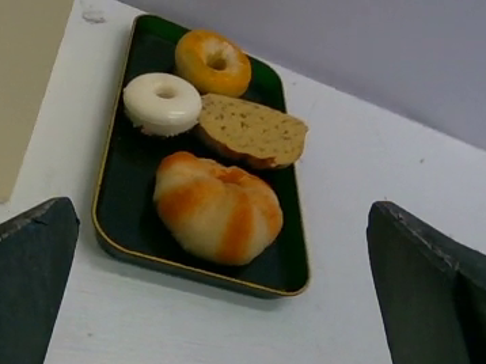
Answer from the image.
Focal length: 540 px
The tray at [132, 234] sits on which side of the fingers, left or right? left
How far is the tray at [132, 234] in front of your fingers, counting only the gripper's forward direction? 12.1 cm
